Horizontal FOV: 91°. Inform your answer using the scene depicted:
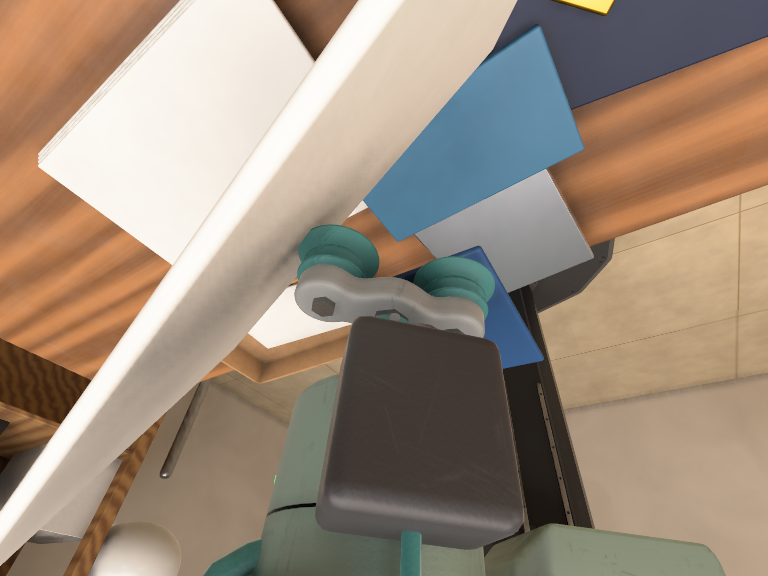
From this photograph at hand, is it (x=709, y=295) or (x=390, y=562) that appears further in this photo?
(x=709, y=295)

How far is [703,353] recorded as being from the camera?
1.76 m

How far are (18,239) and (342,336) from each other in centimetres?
38.0

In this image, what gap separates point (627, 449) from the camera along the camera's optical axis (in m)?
1.96

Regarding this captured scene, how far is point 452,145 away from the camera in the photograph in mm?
273

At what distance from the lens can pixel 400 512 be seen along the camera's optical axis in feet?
0.18

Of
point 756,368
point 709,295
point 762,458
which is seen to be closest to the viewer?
point 709,295

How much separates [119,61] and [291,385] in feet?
7.06

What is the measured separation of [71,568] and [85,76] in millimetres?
1294

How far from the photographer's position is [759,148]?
29.5cm

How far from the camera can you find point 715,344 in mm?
1709

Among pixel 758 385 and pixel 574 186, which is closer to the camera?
pixel 574 186

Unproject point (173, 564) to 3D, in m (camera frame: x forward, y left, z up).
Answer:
(1.128, 0.624, -0.820)

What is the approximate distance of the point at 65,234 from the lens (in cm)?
41.3

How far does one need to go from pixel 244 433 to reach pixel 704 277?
8.054ft

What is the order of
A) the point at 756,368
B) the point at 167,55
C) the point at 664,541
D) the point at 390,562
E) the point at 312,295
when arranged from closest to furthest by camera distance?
1. the point at 390,562
2. the point at 312,295
3. the point at 167,55
4. the point at 664,541
5. the point at 756,368

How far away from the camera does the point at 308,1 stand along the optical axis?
24.6 cm

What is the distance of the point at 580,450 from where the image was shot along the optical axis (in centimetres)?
207.2

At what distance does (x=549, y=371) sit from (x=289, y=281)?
85.1 cm

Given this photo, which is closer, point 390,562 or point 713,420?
point 390,562

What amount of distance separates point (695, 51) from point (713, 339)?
1967 millimetres

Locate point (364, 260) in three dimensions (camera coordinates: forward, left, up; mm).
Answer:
(146, 8, 11)

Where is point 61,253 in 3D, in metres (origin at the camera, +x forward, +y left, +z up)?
(0.435, 0.369, 0.039)
